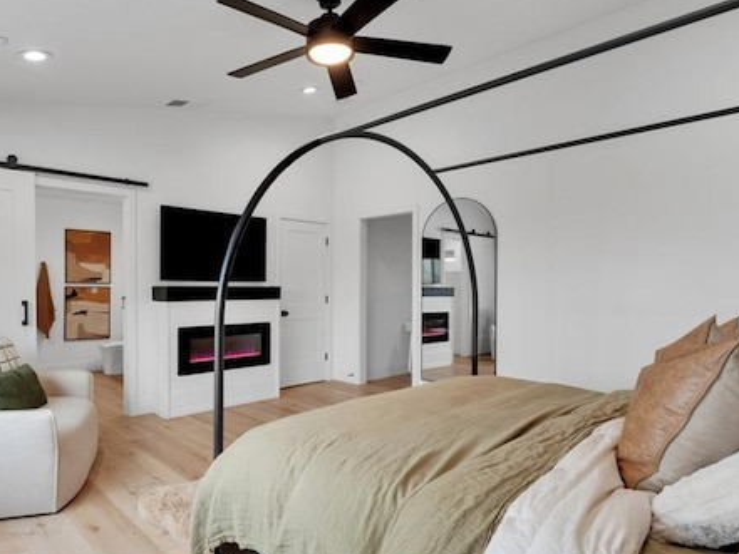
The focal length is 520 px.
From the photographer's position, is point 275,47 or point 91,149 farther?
point 91,149

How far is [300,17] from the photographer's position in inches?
126

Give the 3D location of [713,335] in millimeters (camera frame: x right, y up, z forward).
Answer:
(1205, -213, 1964)

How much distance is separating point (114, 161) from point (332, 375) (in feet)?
11.1

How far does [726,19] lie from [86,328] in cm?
704

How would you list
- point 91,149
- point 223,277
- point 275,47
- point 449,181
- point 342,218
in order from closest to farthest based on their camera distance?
point 223,277 → point 275,47 → point 91,149 → point 449,181 → point 342,218

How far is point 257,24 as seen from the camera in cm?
309

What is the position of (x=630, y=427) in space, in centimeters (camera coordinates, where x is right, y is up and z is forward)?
(74, -44, 156)

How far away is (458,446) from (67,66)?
332 cm

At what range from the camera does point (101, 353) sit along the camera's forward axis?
655 centimetres

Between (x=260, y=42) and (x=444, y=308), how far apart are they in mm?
2966

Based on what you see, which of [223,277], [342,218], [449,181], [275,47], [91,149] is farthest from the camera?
[342,218]

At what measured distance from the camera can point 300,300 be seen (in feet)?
19.4

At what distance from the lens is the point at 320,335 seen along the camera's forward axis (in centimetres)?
613

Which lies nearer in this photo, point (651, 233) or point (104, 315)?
point (651, 233)

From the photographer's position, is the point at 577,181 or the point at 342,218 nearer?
the point at 577,181

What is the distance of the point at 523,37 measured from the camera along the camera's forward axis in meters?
4.24

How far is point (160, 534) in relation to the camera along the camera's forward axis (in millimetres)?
2387

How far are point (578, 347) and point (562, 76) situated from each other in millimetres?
2121

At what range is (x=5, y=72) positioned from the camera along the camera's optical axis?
10.2 ft

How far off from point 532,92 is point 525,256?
4.43 ft

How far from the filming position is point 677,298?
3716 mm

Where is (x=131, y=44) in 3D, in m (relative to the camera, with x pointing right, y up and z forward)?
(-1.47, 1.43, 3.07)
